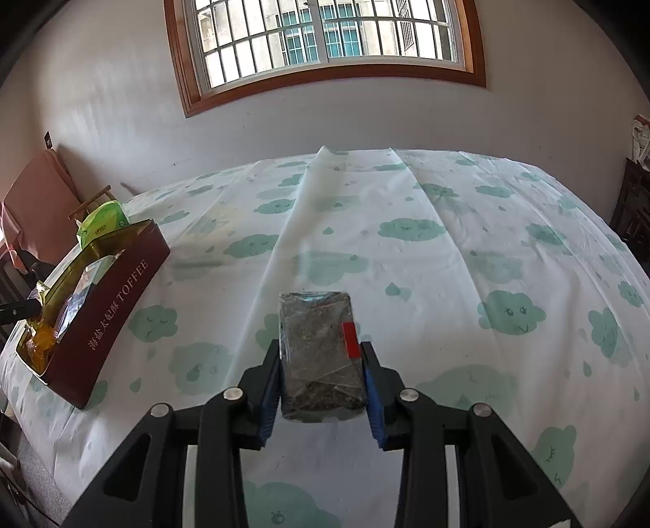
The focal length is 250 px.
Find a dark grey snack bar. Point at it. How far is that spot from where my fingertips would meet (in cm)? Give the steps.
Where the fingertips would meet: pixel (322, 349), depth ~ 12.9 cm
Dark grey snack bar: pixel (319, 349), depth ~ 10.5 cm
Forward = object depth - fingertip depth = 10.5 - 12.9 = -2.4 cm
Right of the fingertips ~ -0.1 cm
Down from the fingertips ~ -0.7 cm
Straight-line distance = sqrt(forward**2 + right**2 + down**2) = sqrt((-2.4)**2 + (-0.1)**2 + (-0.7)**2) = 2.5 cm
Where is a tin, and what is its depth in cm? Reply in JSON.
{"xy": [110, 301], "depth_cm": 18.1}
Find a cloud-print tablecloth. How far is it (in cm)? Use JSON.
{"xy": [406, 252], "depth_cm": 21.6}
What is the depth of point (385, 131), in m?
0.992
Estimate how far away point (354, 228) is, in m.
0.256
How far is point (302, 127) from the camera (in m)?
1.035
